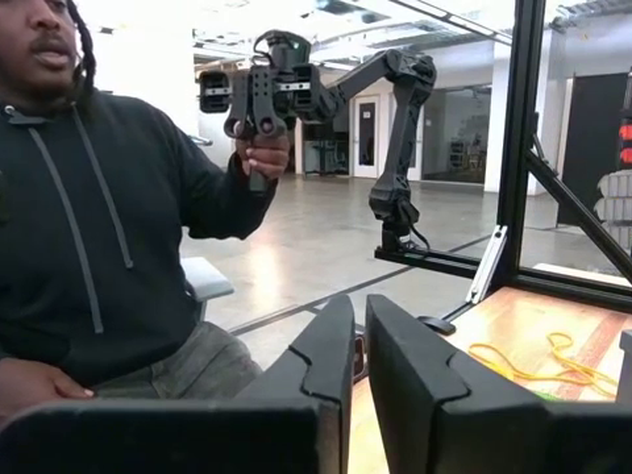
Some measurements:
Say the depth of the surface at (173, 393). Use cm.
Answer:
61.9
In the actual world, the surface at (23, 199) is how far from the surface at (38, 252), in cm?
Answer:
6.5
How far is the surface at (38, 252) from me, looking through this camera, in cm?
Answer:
50.4
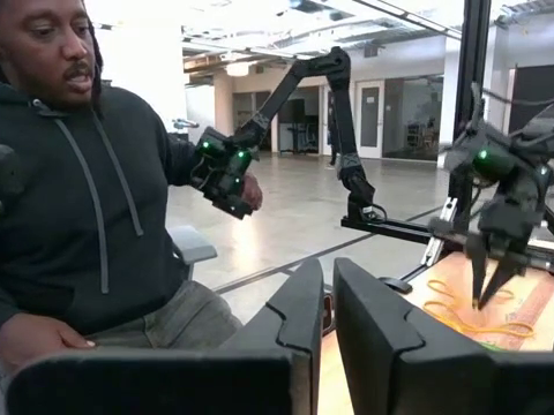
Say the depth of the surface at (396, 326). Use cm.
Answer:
6.3
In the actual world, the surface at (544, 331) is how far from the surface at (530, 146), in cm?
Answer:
23.5
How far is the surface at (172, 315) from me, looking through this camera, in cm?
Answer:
63.1
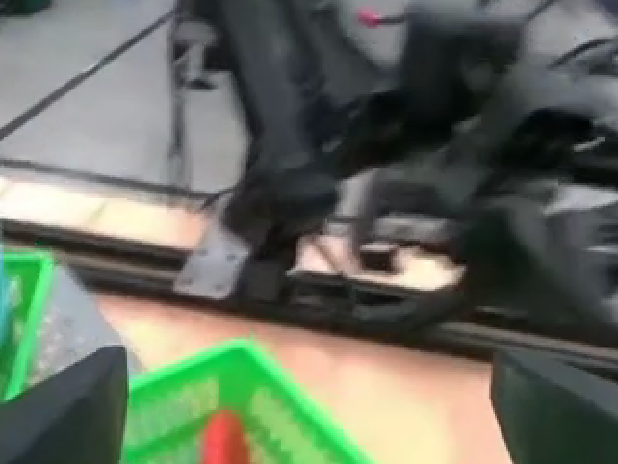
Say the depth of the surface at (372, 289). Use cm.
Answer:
60.7
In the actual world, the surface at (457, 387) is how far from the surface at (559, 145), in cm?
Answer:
26.9
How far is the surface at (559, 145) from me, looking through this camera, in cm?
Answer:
34.0
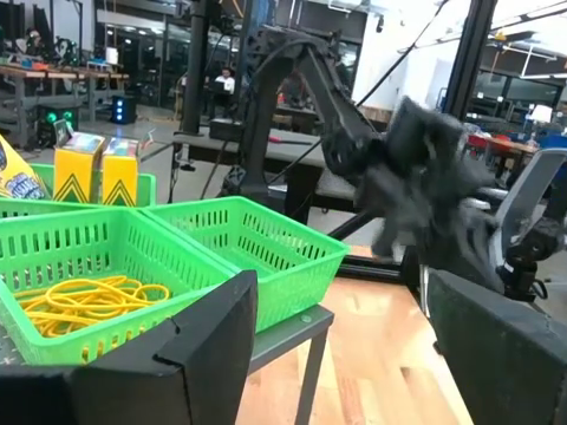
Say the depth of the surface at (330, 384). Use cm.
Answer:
46.3
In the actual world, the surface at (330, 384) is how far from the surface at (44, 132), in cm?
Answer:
483.0
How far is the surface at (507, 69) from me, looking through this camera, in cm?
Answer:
420.1
